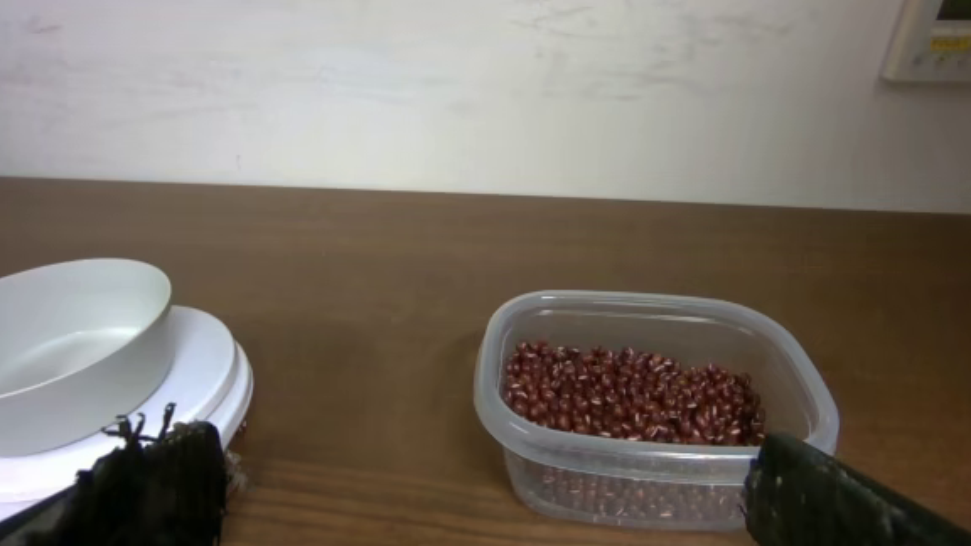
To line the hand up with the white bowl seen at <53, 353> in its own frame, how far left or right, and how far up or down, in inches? To line the gripper up with the white bowl seen at <53, 353> in its own frame, it should move 10.2 in to the left and 4.4 in down.
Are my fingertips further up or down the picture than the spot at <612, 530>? In the picture, the fingertips appear further up.
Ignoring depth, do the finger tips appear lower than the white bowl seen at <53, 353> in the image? Yes.
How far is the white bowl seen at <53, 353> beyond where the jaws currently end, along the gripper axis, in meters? The white bowl seen at <53, 353> is 0.190 m ahead.
